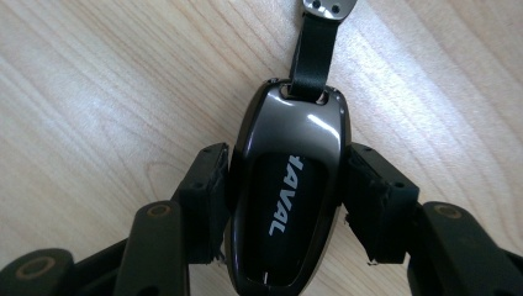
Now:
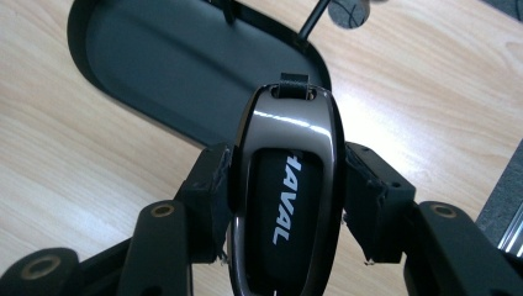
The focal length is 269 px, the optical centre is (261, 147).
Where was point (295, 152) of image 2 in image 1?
moved
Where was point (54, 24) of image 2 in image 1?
out of view
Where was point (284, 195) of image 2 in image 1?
moved
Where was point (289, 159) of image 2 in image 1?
moved
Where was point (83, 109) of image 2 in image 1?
out of view
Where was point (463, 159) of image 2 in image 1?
out of view
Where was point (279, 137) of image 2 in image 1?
moved
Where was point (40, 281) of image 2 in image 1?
on the gripper
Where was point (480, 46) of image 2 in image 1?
out of view
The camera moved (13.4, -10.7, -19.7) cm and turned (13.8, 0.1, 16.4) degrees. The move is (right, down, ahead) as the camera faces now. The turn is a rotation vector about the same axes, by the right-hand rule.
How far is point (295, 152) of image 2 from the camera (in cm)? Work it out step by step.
In image 1: it moved, so can't triangulate
Estimated depth ~ 8.1 cm
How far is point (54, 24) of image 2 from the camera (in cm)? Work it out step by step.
In image 1: out of view, so can't triangulate
Estimated depth ~ 31.3 cm
